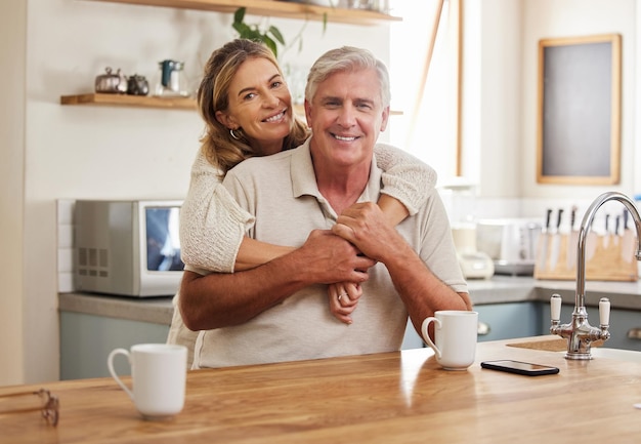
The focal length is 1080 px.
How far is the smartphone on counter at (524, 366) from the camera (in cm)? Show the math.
Edges: (481, 362), (558, 373)
Actual span ≈ 15.7 cm
Span in the image = sqrt((558 - 481)^2 + (373 - 362)^2) = 78 px
Depth = focal length * actual span / span in the image = 1080 * 15.7 / 78 = 217.4 cm
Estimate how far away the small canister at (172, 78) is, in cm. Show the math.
Edges: (171, 59), (171, 96)
Actual span ≈ 13.2 cm
Span in the image = 96 - 59 = 37 px
Depth = focal length * actual span / span in the image = 1080 * 13.2 / 37 = 385.3 cm
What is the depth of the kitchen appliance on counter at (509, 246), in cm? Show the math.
Edges: (476, 241), (538, 241)
Actual span ≈ 27.6 cm
Span in the image = 538 - 476 = 62 px
Depth = focal length * actual span / span in the image = 1080 * 27.6 / 62 = 480.8 cm
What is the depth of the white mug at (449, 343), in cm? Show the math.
Edges: (449, 310), (449, 369)
Actual span ≈ 11.7 cm
Span in the image = 369 - 310 = 59 px
Depth = focal length * actual span / span in the image = 1080 * 11.7 / 59 = 214.2 cm
